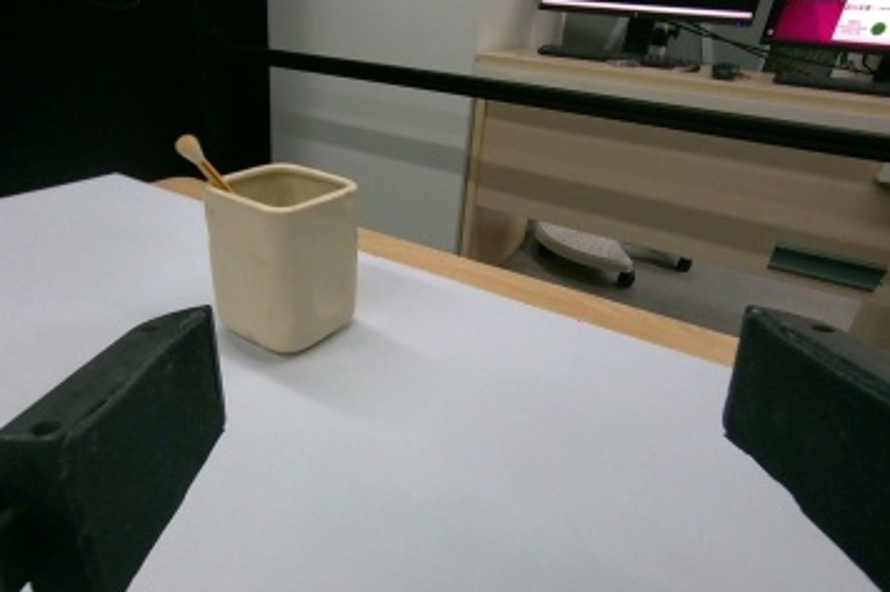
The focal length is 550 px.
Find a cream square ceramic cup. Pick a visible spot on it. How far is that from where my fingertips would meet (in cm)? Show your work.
Where the fingertips would meet: at (466, 323), depth ≈ 11.2 cm
Cream square ceramic cup: at (283, 223), depth ≈ 31.6 cm
Forward = object depth - fingertip depth = 31.6 - 11.2 = 20.4 cm
Right of the fingertips ≈ -9.0 cm
Down from the fingertips ≈ -4.6 cm
Straight-line distance = sqrt(forward^2 + right^2 + down^2) = sqrt(20.4^2 + (-9.0)^2 + (-4.6)^2) = 22.8 cm
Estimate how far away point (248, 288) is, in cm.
34.7
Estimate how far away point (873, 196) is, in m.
1.133
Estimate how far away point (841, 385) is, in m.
0.070
